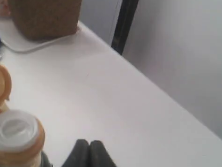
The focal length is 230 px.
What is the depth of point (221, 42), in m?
0.883
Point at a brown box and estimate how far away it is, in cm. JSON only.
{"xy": [45, 12], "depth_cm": 59.9}
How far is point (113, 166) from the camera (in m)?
0.090
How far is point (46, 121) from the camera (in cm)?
44.7
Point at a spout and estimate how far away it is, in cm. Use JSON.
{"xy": [13, 130], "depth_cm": 15.8}
